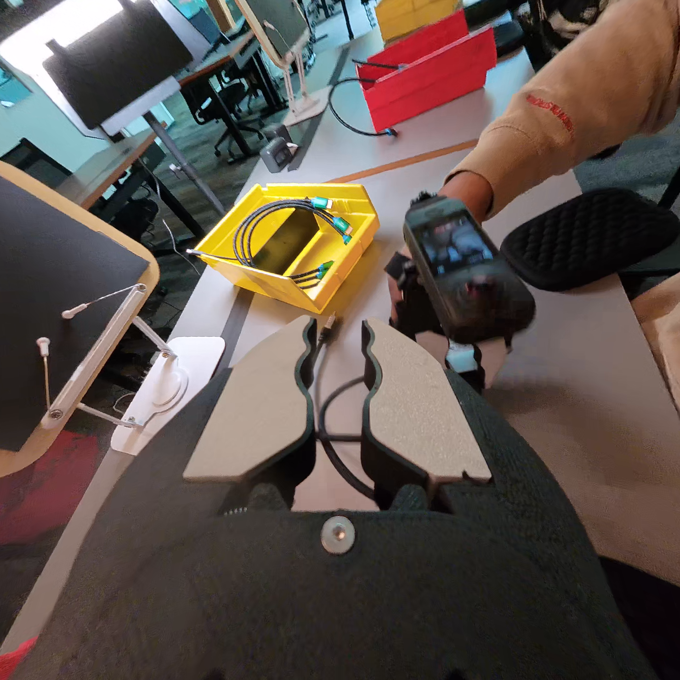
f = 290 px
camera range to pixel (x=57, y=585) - 392 millimetres
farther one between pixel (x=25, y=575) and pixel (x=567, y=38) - Pixel (x=25, y=575)
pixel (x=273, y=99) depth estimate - 3507 millimetres
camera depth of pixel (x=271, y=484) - 68 millimetres
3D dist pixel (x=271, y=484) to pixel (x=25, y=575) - 2094 millimetres
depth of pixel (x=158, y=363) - 567 millimetres
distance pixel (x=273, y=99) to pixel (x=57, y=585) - 4555 millimetres
